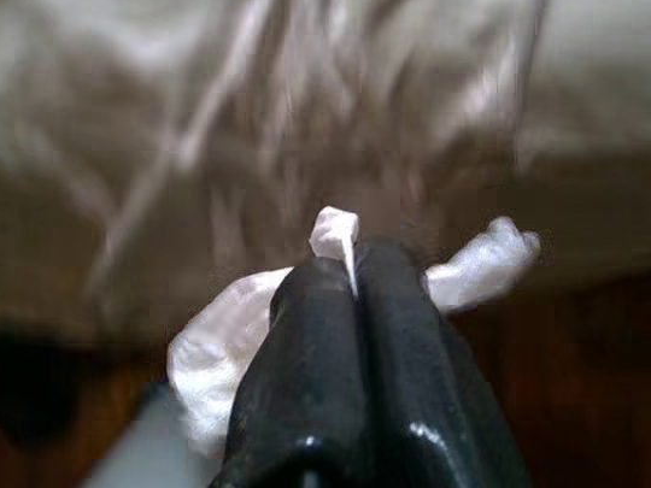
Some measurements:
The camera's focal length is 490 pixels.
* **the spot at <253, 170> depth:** 28.2 cm
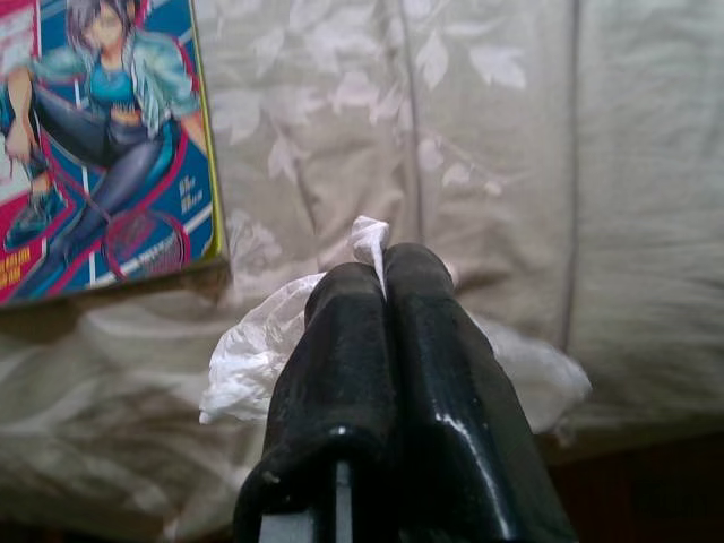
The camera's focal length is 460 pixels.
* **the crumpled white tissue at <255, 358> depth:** 11.9 cm
